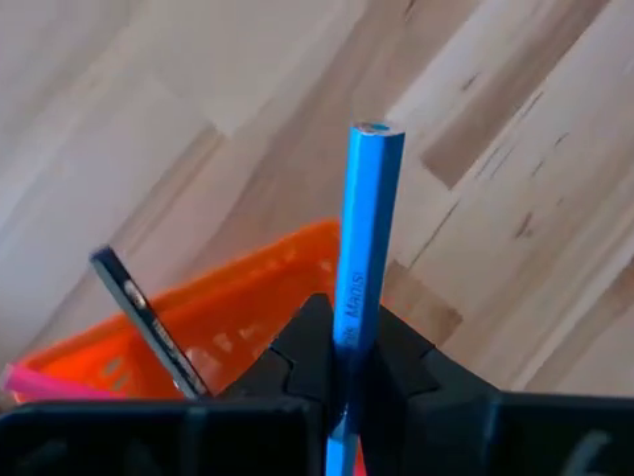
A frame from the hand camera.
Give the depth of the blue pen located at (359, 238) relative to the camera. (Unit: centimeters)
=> 6.8
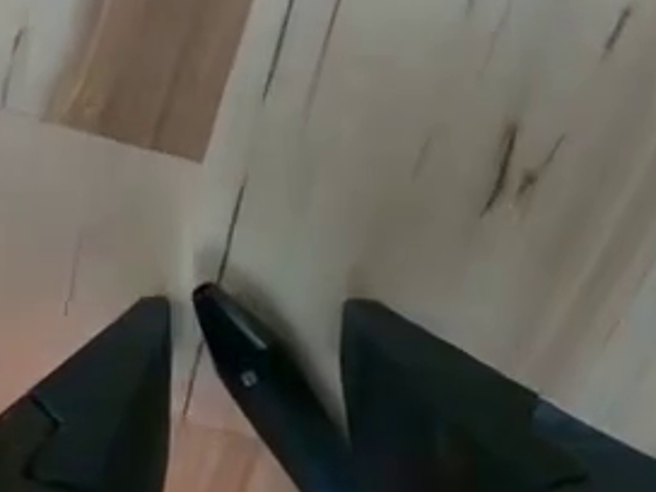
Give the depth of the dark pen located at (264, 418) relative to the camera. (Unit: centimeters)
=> 11.5
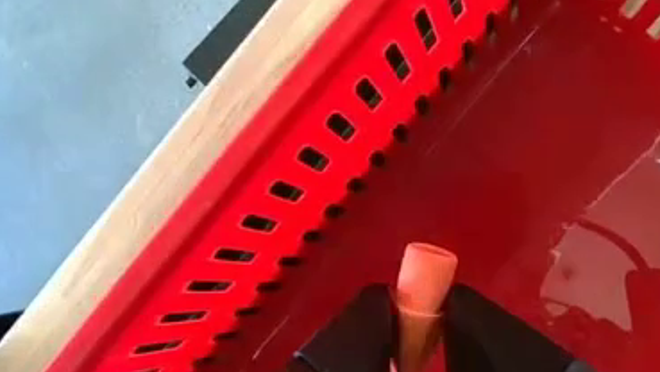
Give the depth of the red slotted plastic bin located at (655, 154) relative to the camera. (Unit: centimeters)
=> 11.9
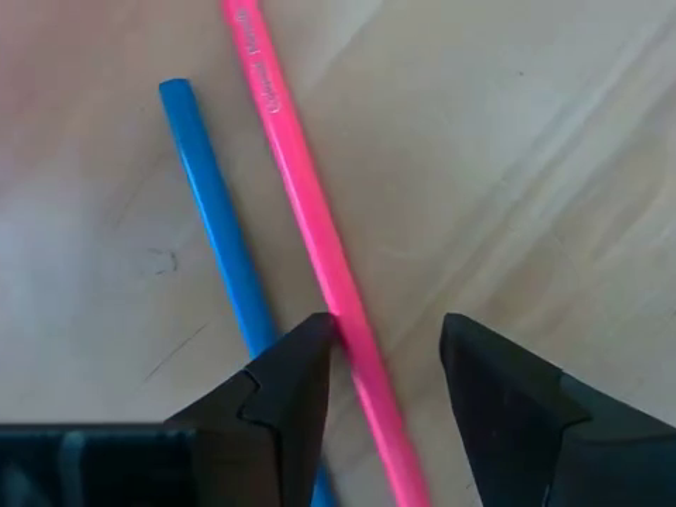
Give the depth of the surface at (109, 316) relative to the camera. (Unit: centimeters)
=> 11.7
